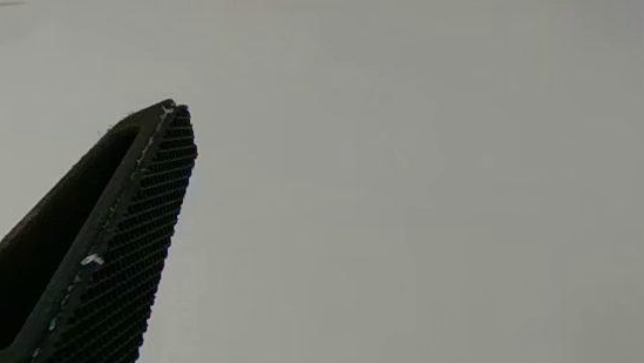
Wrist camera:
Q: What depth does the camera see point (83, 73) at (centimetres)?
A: 42.2 centimetres
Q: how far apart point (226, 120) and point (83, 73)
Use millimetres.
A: 98 millimetres
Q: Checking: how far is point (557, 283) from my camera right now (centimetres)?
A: 27.1 centimetres
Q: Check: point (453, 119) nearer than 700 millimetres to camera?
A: Yes
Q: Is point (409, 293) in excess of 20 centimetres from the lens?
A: Yes
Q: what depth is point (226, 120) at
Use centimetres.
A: 37.3 centimetres
